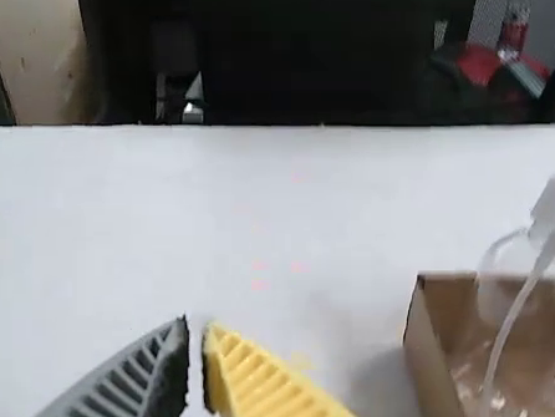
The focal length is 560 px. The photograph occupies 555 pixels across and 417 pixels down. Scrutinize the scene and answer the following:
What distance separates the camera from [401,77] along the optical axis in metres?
0.690

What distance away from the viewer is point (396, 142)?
1.587ft

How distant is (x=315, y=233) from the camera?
386 mm

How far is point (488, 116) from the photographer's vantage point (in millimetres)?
727

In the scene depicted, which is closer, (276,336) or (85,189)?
(276,336)

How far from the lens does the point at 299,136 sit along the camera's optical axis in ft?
1.613

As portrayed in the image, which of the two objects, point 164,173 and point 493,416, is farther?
point 164,173

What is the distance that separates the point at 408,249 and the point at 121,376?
29.7 cm

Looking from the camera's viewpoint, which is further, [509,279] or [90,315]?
[90,315]

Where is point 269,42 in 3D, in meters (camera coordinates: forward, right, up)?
(0.665, -0.010, 0.195)

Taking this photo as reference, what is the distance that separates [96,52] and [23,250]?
4.006 ft

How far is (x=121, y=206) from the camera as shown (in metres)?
0.412

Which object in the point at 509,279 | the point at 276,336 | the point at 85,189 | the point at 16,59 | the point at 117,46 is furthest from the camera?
the point at 117,46

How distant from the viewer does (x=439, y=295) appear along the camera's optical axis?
0.275 m

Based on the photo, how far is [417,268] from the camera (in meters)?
0.360

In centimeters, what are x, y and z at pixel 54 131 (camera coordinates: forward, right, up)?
(50.8, -20.7, 7.2)

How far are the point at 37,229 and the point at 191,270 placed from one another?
123 mm

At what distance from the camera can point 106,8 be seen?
1.530 m

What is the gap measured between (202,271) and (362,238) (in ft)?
0.364

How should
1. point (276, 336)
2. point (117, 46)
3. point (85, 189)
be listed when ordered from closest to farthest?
point (276, 336) → point (85, 189) → point (117, 46)

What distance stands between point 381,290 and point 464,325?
7.4 cm

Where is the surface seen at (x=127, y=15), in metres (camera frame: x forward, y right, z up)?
(1.618, -0.437, 0.563)

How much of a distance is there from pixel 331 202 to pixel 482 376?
0.583ft
